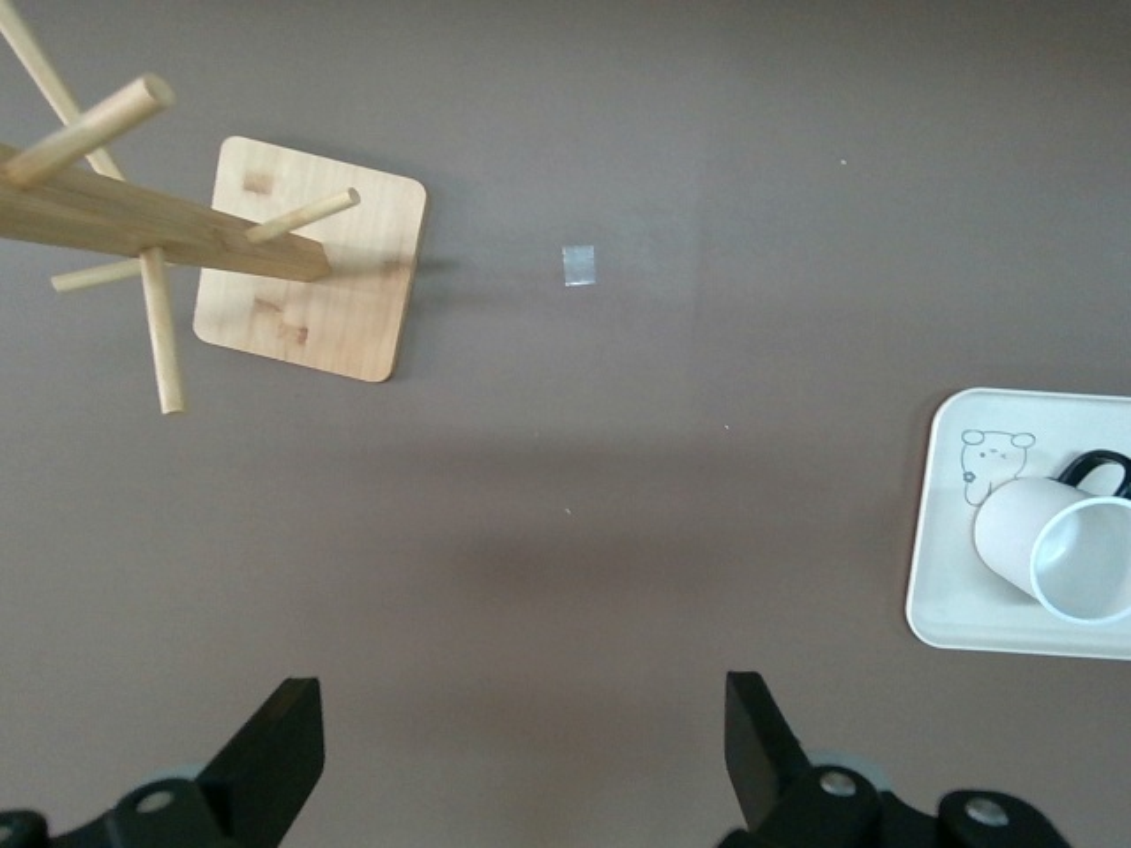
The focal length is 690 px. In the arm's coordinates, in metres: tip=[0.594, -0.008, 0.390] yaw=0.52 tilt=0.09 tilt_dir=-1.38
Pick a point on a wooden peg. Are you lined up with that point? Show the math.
Wooden peg: pixel (343, 202)
Where the gripper would land: (572, 425)
Gap right in the picture ~ -0.118 m
Gap up in the picture ~ 0.153 m
Picture right, in the arm's axes = (cos(yaw), sin(yaw)) = (cos(0.52), sin(0.52)) = (0.868, 0.497)
Picture up, in the arm's axes = (-sin(yaw), cos(yaw)) = (-0.497, 0.868)
Move = gap right * picture right + gap up * picture up = -0.118 * (0.868, 0.497) + 0.153 * (-0.497, 0.868) = (-0.178, 0.074) m
Target = tip + move = (0.594, -0.008) + (-0.178, 0.074) = (0.416, 0.066) m
Distance to move = sqrt((-0.178)**2 + 0.074**2) = 0.193 m
Lined up (within 0.02 m)? 0.193 >= 0.02, so no
